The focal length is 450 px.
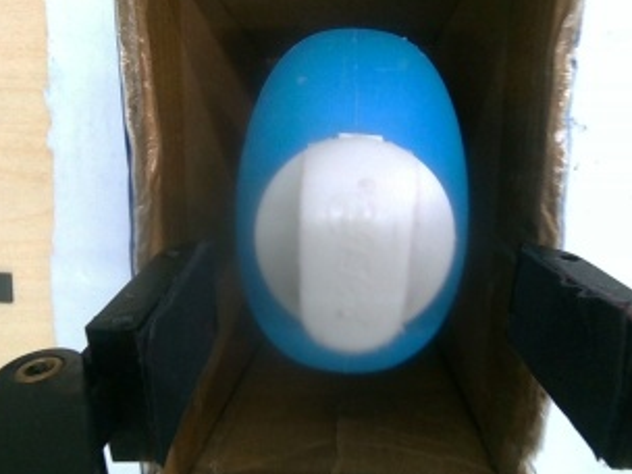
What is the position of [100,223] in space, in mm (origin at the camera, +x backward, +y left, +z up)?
(-285, 136, 9)

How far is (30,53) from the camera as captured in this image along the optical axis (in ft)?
0.936

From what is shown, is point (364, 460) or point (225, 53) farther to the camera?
point (225, 53)

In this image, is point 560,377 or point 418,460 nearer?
point 560,377

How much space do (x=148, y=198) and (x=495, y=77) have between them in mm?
102

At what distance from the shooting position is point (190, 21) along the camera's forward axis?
13.4cm

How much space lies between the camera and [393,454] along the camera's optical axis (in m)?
0.124

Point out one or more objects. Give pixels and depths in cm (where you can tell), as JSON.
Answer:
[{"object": "cardboard box", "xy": [175, 115], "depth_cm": 12.2}, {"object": "blue egg-shaped container", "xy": [354, 115]}]

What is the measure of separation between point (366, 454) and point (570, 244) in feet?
0.650

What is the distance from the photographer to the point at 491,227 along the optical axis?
130 millimetres

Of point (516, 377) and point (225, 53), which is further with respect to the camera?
point (225, 53)

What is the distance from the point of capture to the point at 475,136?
0.482 feet

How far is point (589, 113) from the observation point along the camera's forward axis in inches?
9.88

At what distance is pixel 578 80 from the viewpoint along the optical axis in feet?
0.819

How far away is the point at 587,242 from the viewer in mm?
259

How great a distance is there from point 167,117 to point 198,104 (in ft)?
0.086

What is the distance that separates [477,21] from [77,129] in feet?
0.782

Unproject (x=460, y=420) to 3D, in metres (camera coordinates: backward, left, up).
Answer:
(-0.136, -0.044, -0.056)
